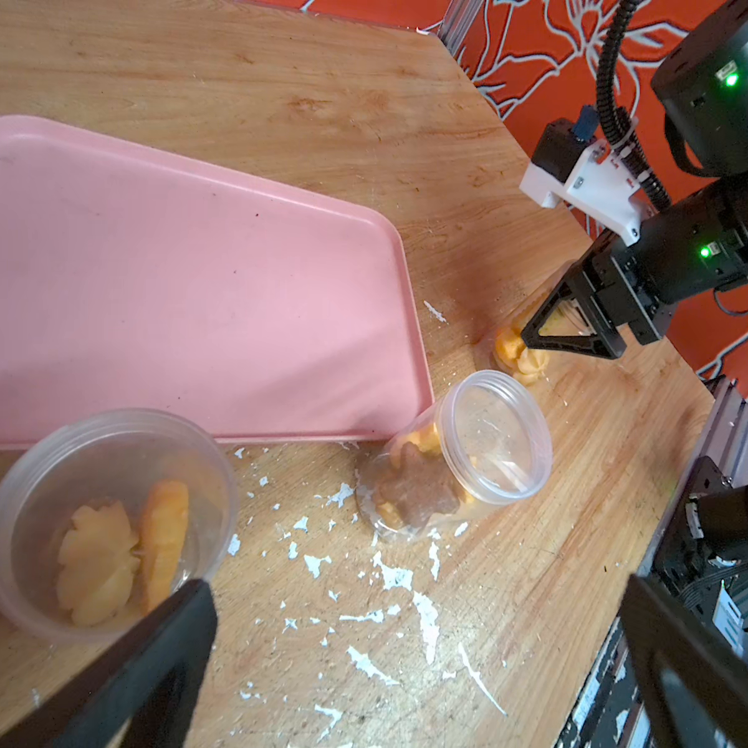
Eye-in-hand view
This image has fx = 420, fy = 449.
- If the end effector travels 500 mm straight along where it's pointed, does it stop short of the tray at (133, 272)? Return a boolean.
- False
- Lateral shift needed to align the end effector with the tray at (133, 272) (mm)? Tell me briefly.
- 190 mm left, roughly.
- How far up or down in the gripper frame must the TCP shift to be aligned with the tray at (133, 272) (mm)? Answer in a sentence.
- The tray at (133, 272) is 11 mm up.
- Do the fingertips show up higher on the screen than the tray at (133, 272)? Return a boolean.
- False.
